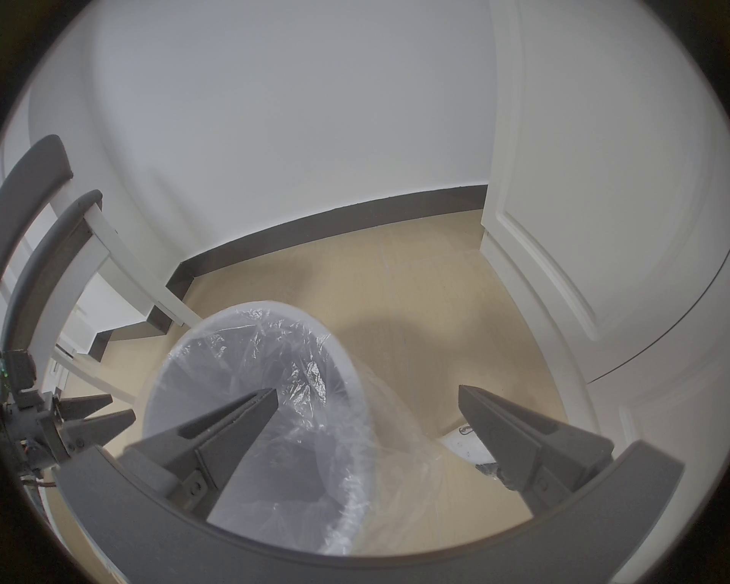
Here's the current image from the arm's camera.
- I need the actual distance from the surface at [462, 218] to the surface at [232, 354], not the on-screen one. (Unit: cm) Digits only.
= 69.4
- Find the real distance, not the image one, between the surface at [449, 400] and the surface at [383, 337]. (Unit: cm) Digits only.
= 17.2
- nearer the camera? the surface at [222, 392] or the surface at [462, 218]
= surface at [222, 392]
- For this photo, is the surface at [383, 337] or the surface at [232, 354] closer to the camera?
= surface at [232, 354]
- Which lies at the greater depth: the surface at [299, 221] or the surface at [502, 277]?
= surface at [299, 221]
